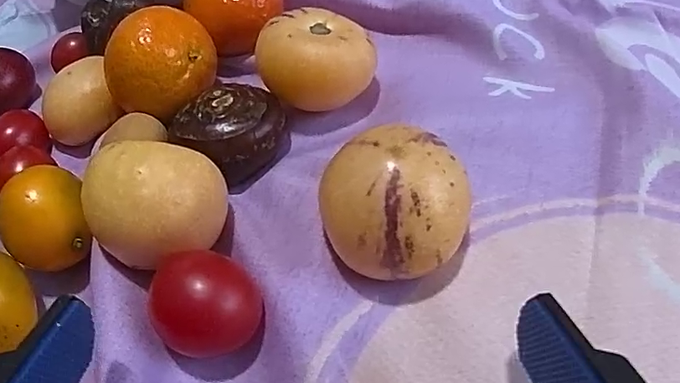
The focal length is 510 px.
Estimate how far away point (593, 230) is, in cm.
14.0
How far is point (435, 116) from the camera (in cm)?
18.5
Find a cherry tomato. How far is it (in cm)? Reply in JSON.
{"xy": [204, 302], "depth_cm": 12.9}
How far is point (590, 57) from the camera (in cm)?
18.3
